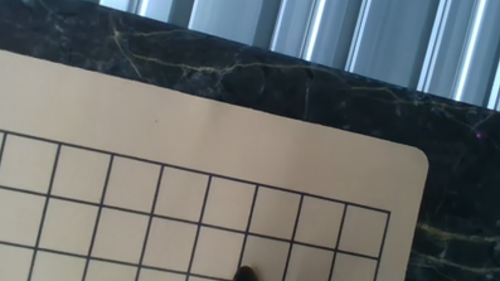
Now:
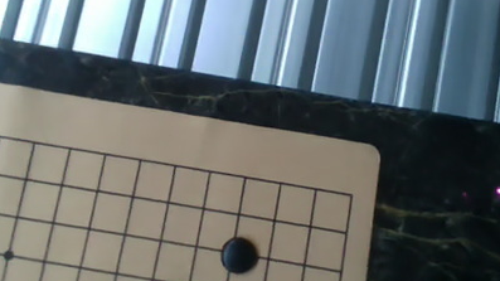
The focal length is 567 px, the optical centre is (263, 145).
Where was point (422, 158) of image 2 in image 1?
[476, 168]
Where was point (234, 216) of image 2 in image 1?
[241, 234]
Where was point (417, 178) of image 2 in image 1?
[468, 193]
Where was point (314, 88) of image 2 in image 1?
[353, 68]
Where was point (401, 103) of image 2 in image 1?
[458, 96]
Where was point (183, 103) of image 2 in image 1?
[175, 76]
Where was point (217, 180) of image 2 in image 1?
[219, 187]
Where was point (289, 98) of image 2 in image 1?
[320, 80]
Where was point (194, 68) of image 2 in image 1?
[192, 25]
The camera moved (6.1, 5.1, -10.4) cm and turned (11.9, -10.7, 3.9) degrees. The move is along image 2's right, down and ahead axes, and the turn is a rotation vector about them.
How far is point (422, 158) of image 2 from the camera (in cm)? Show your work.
In image 1: (476, 168)
Lens distortion: small
With the camera's turn undone = (476, 168) rotated by (-11.9, 10.7, -3.9) degrees = (622, 277)
Shift in x = 622 − 422 = 200 px
Pixels from centre = 622 − 263 = 359 px
Depth = (focal length × move right − pixels from centre × move ahead) ÷ shift = (567 × 6.1 − 359 × (-10.4)) ÷ 200 = (3458.7 − (-3733.6)) ÷ 200 = 7192.3 ÷ 200 = 36.0 cm
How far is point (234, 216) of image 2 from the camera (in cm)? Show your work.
In image 1: (241, 234)
Lens distortion: small
With the camera's turn undone = (241, 234) rotated by (-11.9, 10.7, -3.9) degrees = (360, 360)
Shift in y = 360 − 216 = 144 px
Pixels from centre = 360 − 145 = 215 px
Depth = (focal length × move down − pixels from centre × move ahead) ÷ shift = (567 × 5.1 − 215 × (-10.4)) ÷ 144 = (2891.7 − (-2236)) ÷ 144 = 5127.7 ÷ 144 = 35.6 cm
